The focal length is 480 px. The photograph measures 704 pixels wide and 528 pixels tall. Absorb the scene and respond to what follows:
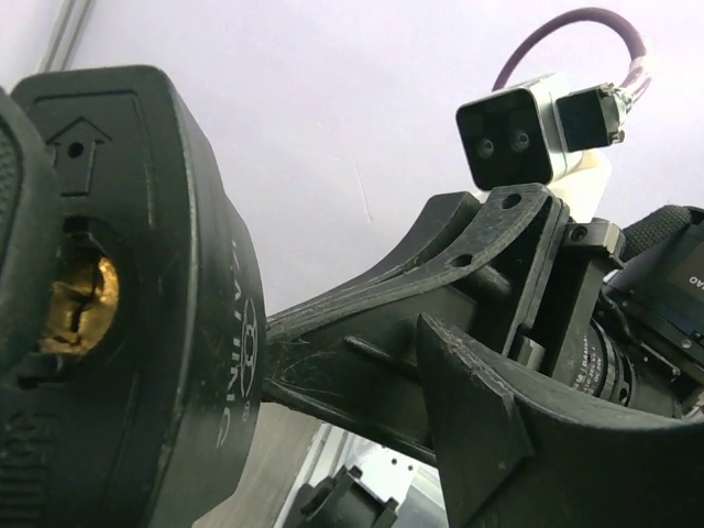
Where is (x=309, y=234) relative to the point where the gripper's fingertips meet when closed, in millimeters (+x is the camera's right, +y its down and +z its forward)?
(-54, -66, 615)

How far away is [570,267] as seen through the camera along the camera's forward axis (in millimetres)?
163

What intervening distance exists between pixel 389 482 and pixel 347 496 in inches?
1.84

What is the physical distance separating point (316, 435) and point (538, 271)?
63.0cm

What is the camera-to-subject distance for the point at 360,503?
0.47 meters

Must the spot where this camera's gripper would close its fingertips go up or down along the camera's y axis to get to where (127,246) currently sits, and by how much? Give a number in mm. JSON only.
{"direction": "up", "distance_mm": 21}

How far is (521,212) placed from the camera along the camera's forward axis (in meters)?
0.16

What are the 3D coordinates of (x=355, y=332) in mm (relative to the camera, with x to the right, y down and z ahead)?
(1, 19, 132)

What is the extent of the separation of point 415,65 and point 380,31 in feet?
0.23

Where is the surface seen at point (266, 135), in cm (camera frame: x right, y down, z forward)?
(-13.5, -20.1, 73.8)

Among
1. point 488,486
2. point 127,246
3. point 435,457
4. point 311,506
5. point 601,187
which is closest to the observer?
point 127,246

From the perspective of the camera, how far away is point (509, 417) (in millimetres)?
84

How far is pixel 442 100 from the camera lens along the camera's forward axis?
67.6 cm

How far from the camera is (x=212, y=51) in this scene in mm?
724

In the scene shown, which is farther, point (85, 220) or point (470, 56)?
point (470, 56)

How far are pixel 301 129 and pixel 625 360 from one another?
0.62 metres

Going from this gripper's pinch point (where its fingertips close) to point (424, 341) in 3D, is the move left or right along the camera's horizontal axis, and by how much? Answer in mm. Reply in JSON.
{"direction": "right", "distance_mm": 36}

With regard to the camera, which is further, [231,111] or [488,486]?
[231,111]

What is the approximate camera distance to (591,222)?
16.3 cm

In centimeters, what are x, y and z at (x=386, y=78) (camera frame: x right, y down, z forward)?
(4.8, -26.5, 68.4)

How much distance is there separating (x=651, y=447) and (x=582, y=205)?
14.2 cm

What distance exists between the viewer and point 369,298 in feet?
0.44

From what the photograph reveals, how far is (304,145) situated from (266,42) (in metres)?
0.16

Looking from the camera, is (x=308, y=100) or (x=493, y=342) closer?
(x=493, y=342)

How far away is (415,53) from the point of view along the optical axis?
668 millimetres

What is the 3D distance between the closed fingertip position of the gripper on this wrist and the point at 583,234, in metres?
0.10

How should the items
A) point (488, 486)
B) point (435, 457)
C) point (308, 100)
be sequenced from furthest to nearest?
point (308, 100) → point (435, 457) → point (488, 486)
